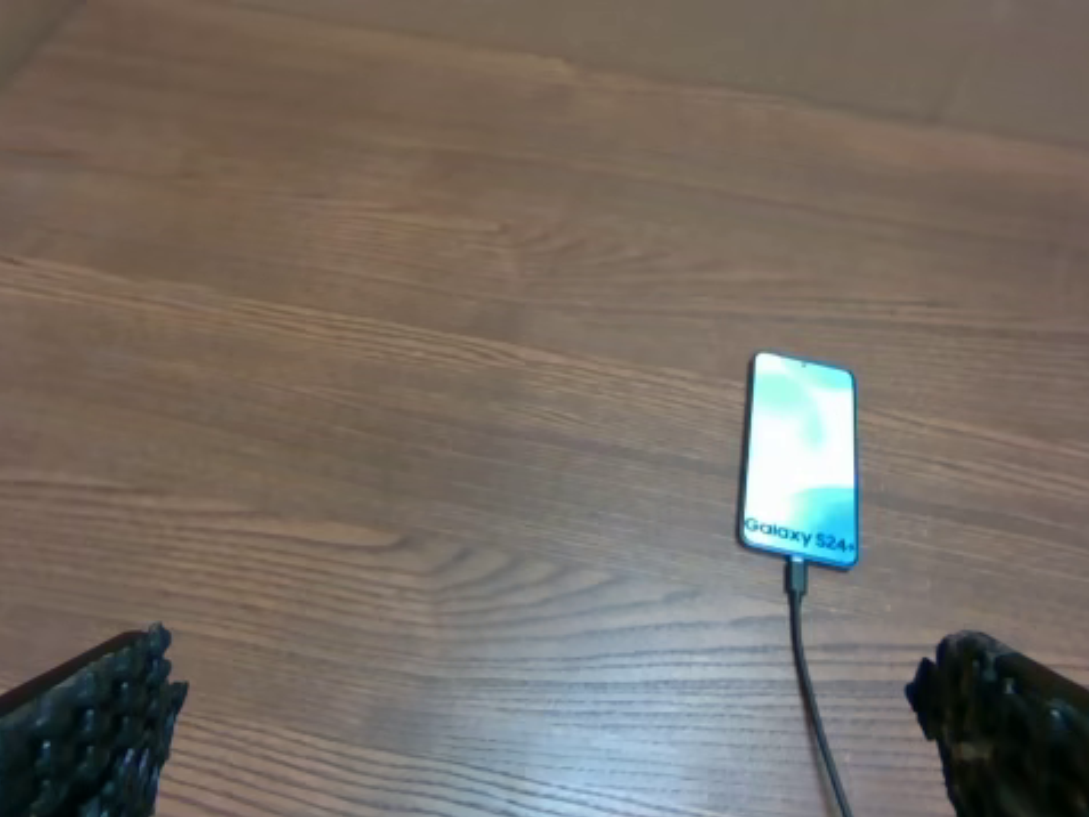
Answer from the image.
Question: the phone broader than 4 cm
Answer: yes

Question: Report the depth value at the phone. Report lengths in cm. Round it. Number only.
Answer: 50

